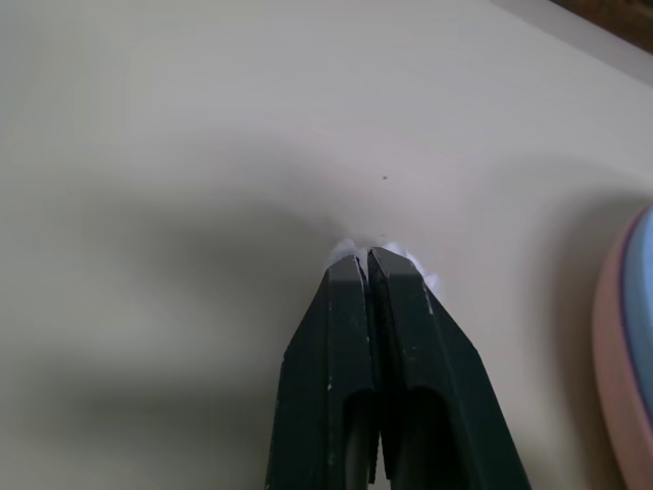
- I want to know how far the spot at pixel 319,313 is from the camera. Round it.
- around 7 centimeters
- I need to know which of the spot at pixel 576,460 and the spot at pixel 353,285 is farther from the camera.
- the spot at pixel 576,460
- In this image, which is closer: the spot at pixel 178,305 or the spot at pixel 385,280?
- the spot at pixel 385,280
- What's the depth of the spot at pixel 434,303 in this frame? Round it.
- around 7 centimeters
